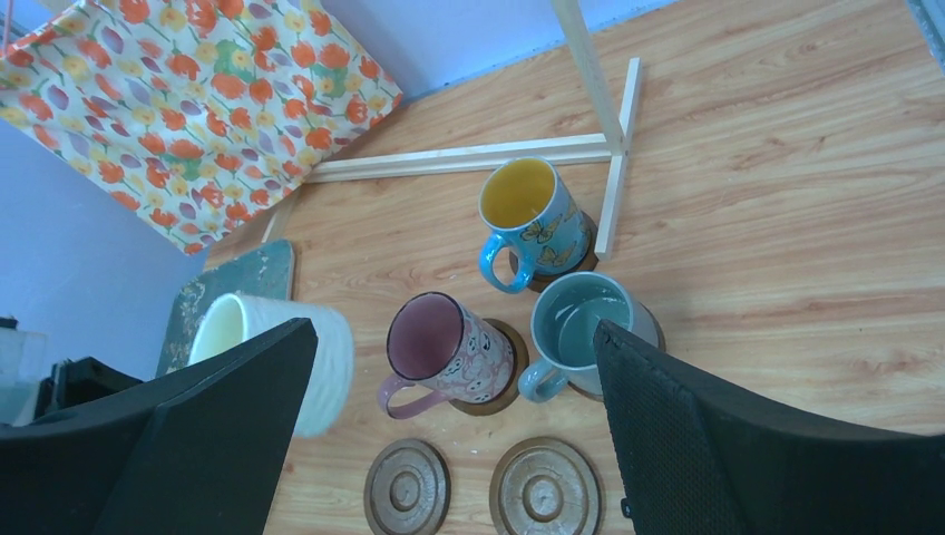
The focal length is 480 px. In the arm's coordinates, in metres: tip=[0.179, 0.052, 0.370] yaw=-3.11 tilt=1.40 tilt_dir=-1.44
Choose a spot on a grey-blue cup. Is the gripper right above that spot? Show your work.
Grey-blue cup: at (585, 298)
Where the gripper would land: (654, 461)
Error right in the image: about -0.033 m
Error up in the image: about 0.151 m
Image right, in the arm's axes = (cos(yaw), sin(yaw)) = (cos(-3.11), sin(-3.11)) = (-1.000, -0.032)
Image up, in the arm's axes = (-sin(yaw), cos(yaw)) = (0.032, -1.000)
Move = error right * image right + error up * image up = -0.033 * (-1.000, -0.032) + 0.151 * (0.032, -1.000) = (0.038, -0.150) m
Target = tip + move = (0.179, 0.052) + (0.038, -0.150) = (0.217, -0.098) m
Length of the move = sqrt(0.038^2 + (-0.150)^2) = 0.155 m
Lined up (within 0.02 m)? 0.155 >= 0.02, so no
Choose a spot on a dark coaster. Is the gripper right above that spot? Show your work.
Dark coaster: at (477, 409)
Where the gripper would land: (654, 461)
Error right in the image: about -0.174 m
Error up in the image: about 0.063 m
Image right, in the arm's axes = (cos(yaw), sin(yaw)) = (cos(-3.11), sin(-3.11)) = (-1.000, -0.032)
Image up, in the arm's axes = (-sin(yaw), cos(yaw)) = (0.032, -1.000)
Move = error right * image right + error up * image up = -0.174 * (-1.000, -0.032) + 0.063 * (0.032, -1.000) = (0.176, -0.057) m
Target = tip + move = (0.179, 0.052) + (0.176, -0.057) = (0.355, -0.005) m
Length of the move = sqrt(0.176^2 + (-0.057)^2) = 0.185 m
Lined up (within 0.02 m)? 0.185 >= 0.02, so no
